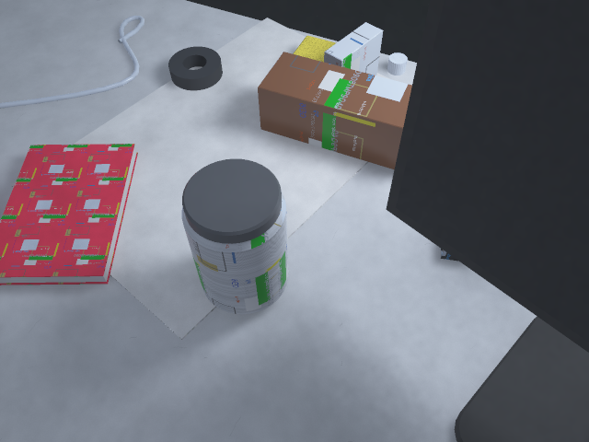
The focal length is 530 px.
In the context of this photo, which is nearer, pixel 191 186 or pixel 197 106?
pixel 191 186

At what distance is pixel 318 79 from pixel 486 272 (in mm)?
314

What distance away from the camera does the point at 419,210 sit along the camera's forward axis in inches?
16.55

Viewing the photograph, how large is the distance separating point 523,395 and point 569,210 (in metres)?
0.211

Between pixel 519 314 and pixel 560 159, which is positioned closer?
pixel 560 159

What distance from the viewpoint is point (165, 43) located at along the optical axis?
77.4 centimetres

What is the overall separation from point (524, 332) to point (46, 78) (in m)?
0.673

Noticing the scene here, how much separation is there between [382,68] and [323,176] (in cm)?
21.9

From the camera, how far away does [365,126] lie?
58.5 cm

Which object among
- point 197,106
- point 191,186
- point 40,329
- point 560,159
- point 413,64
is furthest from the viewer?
point 413,64

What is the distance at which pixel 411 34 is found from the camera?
6.225ft

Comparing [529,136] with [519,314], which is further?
[519,314]

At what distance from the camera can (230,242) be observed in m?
0.413

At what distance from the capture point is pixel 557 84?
27.3 cm

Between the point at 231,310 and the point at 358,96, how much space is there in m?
0.278

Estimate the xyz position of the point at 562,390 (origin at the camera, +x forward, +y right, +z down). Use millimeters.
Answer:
(456, 231, 146)

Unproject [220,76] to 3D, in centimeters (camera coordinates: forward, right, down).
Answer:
(71.8, -10.0, -19.5)

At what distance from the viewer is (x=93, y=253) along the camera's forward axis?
1.752 ft

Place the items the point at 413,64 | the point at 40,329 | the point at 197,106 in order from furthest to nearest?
the point at 413,64 → the point at 197,106 → the point at 40,329

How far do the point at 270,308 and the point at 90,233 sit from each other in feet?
0.667

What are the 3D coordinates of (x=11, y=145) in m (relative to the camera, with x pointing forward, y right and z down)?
(0.653, -0.349, -0.094)

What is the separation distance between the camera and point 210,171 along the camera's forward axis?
1.448 ft

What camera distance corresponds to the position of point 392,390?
1.534 ft
